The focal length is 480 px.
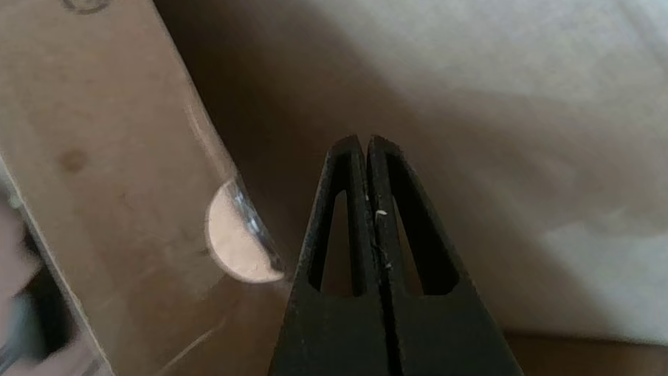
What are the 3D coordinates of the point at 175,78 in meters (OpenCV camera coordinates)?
(-0.046, -0.032, 0.137)

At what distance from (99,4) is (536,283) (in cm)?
19.1

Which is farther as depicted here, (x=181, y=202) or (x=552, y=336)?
(x=552, y=336)

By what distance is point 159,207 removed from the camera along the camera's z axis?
133 millimetres

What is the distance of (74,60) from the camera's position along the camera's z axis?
0.415 ft

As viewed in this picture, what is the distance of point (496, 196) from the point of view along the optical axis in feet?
0.588

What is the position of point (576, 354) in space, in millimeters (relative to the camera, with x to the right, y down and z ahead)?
(105, 72, 213)

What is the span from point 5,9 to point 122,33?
2.8 cm

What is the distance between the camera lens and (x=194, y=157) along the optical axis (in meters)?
0.138

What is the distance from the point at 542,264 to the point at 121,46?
170mm

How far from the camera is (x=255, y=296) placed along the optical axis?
0.135 metres

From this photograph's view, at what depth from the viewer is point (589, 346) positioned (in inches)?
8.32

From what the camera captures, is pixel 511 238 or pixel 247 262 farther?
pixel 511 238

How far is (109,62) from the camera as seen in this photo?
0.427ft

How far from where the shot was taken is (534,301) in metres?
0.217

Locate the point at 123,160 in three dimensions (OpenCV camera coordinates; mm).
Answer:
(-57, -7, 130)

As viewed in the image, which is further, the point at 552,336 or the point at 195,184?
the point at 552,336

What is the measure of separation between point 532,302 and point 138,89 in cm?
18.3

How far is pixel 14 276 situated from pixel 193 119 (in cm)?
122.9

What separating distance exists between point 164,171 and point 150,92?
22mm

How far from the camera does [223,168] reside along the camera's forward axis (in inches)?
5.56
